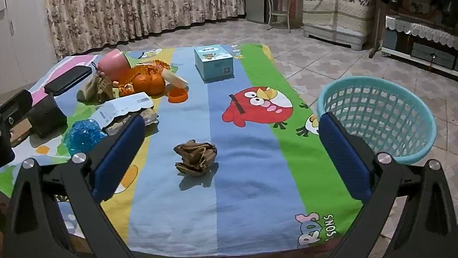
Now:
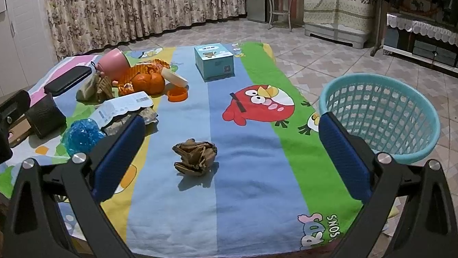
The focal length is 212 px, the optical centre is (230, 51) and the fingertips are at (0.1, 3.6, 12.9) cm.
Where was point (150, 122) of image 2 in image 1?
[151, 123]
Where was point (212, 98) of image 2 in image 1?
[212, 99]
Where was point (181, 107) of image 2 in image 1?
[181, 108]
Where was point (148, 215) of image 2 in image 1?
[148, 214]
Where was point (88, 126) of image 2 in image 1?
[89, 127]
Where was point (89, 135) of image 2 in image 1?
[90, 136]
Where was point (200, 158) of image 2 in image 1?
[200, 159]
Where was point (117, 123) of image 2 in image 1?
[118, 123]
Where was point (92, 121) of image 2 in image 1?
[93, 121]
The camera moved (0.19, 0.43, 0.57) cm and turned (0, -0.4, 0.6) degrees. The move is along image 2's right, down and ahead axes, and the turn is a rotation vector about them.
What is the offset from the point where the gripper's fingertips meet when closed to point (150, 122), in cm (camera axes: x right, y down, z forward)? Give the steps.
In image 1: (151, 123)
Lens distortion: too large to triangulate
Depth ≈ 30.1 cm
Right of the camera ≈ -12.6 cm
Down from the camera ≈ 11.1 cm
Offset = (right, down, depth) - fingertips = (-12.6, 11.1, 30.1) - (0.1, 3.6, 12.9) = (-12.7, 7.5, 17.2) cm
Between the fingers? no
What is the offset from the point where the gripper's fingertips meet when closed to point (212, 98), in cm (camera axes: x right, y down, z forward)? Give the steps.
In image 1: (212, 99)
Lens distortion: small
With the camera's turn undone = (212, 99) rotated by (0, 0.4, -0.6) degrees = (214, 99)
Disparity in x = 214 - 212 = 2 px, too small to triangulate
Depth ≈ 38.9 cm
Right of the camera ≈ -3.5 cm
Down from the camera ≈ 8.7 cm
Offset = (right, down, depth) - fingertips = (-3.5, 8.7, 38.9) - (0.1, 3.6, 12.9) = (-3.6, 5.1, 26.0) cm
Between the fingers? no
